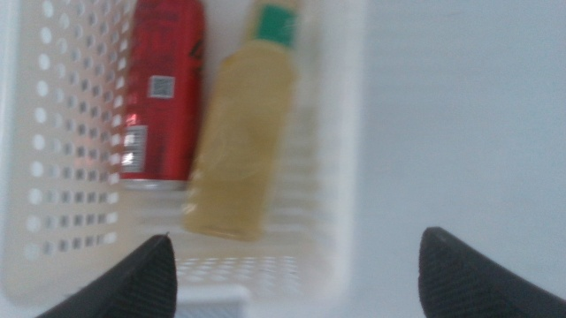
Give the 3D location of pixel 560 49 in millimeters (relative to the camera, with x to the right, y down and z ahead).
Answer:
(251, -99, 363)

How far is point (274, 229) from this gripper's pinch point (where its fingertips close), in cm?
21.9

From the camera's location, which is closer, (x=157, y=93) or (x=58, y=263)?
(x=58, y=263)

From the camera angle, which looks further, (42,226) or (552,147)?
(552,147)

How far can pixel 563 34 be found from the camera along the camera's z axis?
36.4 cm

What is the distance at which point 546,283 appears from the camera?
340 millimetres

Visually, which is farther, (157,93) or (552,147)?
(552,147)

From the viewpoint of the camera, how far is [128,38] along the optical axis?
32.0cm

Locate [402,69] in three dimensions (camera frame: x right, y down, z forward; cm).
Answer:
(10.7, -8.0, 35.9)

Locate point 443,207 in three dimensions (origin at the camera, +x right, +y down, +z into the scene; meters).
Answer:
(0.139, 0.041, 0.347)

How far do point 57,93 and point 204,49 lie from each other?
120 millimetres

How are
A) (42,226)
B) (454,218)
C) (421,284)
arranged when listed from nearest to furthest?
(421,284)
(42,226)
(454,218)

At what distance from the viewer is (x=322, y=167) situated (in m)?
0.346

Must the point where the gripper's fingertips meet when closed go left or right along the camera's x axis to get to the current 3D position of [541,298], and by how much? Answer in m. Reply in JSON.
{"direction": "right", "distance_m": 0.046}

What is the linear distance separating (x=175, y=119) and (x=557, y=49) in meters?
0.342

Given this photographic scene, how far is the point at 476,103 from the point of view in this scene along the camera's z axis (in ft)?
1.170

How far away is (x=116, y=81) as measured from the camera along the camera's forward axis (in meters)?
0.307

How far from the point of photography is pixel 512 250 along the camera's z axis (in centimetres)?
34.3

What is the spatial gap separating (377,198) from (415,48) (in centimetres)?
14.0

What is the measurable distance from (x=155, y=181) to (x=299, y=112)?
134 mm

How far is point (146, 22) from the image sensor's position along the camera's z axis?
0.928ft

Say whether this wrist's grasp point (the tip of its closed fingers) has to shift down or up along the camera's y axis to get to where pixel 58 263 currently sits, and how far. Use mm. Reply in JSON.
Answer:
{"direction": "down", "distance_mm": 32}

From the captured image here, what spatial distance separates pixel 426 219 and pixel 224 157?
187 millimetres

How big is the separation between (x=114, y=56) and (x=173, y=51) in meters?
0.057

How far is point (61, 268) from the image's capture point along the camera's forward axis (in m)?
0.243

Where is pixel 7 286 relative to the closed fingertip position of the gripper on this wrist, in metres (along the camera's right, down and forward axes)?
(-0.141, 0.032, 0.080)

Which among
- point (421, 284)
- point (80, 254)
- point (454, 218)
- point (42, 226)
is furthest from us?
point (454, 218)
